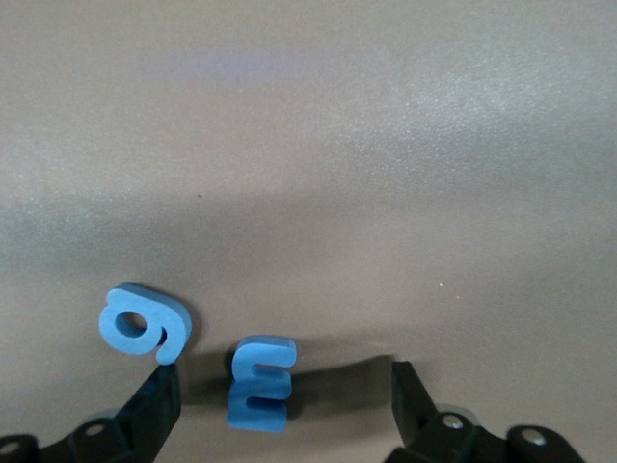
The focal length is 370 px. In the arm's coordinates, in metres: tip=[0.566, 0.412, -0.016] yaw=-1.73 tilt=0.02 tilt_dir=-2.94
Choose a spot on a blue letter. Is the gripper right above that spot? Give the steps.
Blue letter: at (260, 380)
Going straight down, the gripper lands at: (286, 368)
Gap right in the picture ≈ -0.009 m
Gap up in the picture ≈ 0.005 m (measured parallel to the ground, though from here the point appears below the landing spot)
Picture right, in the arm's axes = (cos(yaw), sin(yaw)) = (cos(-1.73), sin(-1.73)) = (-0.159, -0.987)
Picture up, in the arm's axes = (-sin(yaw), cos(yaw)) = (0.987, -0.159)
Move = gap right × picture right + gap up × picture up = -0.009 × (-0.159, -0.987) + 0.005 × (0.987, -0.159) = (0.006, 0.008) m
New position = tip + move = (0.566, 0.412) + (0.006, 0.008) = (0.572, 0.420) m
Distance to move = √(0.006² + 0.008²) = 0.010 m
Lined up (within 0.02 m)? 0.010 < 0.02, so yes
